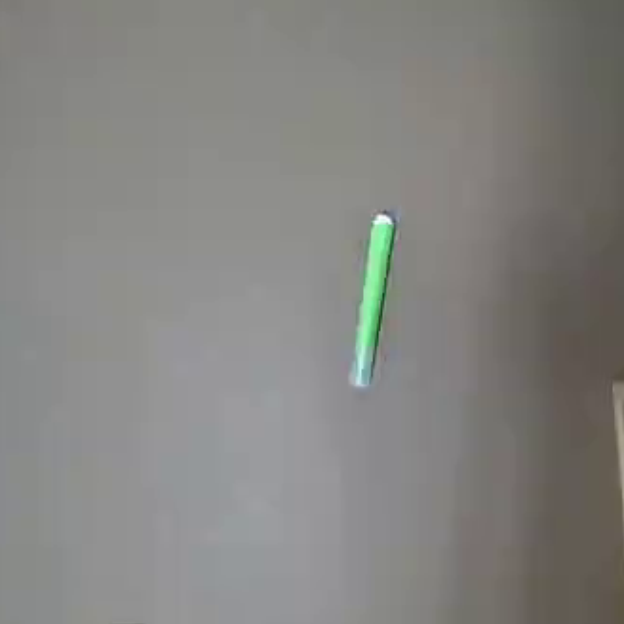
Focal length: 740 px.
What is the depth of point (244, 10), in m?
0.54
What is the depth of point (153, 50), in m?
0.55
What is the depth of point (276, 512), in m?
0.61
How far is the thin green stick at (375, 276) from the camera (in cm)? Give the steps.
Real span ≈ 13.7 cm
Endpoints: (361, 388), (384, 212)
Apparent span = √((384 − 361)² + (388 − 212)²) = 177 px
Distance from the camera = focal length × real span / apparent span = 740 × 13.7 / 177 = 57.3 cm
